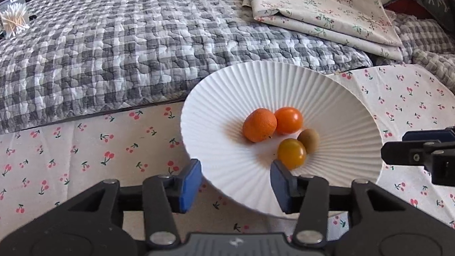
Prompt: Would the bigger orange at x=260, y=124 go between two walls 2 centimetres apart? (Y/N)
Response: N

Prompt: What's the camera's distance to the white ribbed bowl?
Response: 22.8 centimetres

